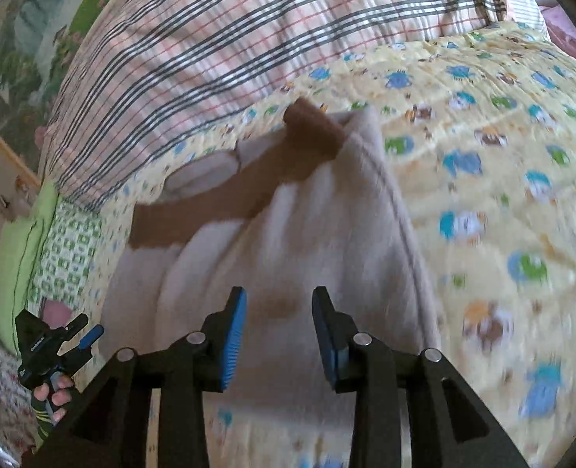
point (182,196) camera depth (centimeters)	35
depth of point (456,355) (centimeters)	9
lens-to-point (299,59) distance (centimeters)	32
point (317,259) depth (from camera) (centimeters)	16
